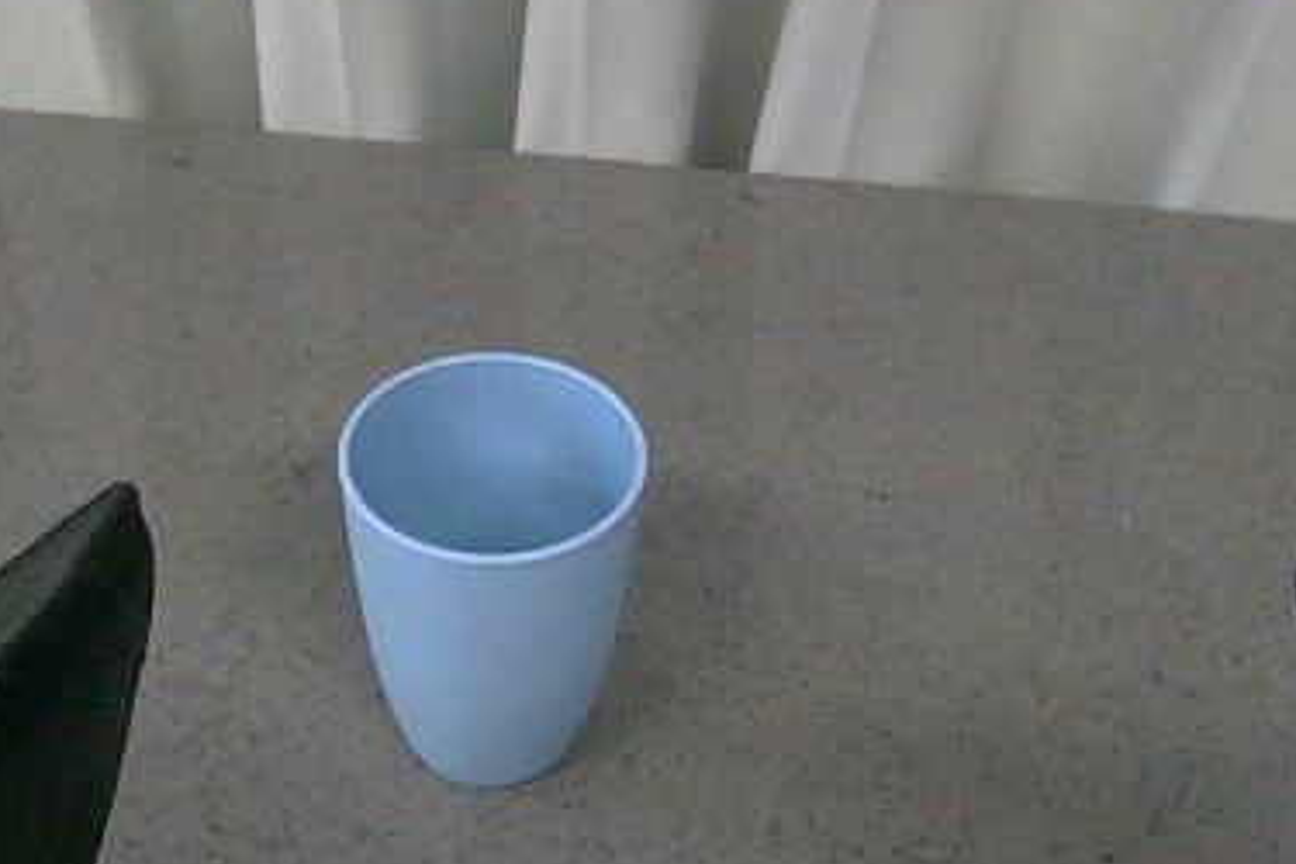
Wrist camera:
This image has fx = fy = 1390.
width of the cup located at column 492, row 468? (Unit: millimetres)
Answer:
65 mm.
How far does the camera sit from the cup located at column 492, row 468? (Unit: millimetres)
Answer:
393 mm.
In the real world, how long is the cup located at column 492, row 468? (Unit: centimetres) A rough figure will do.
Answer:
12 cm.
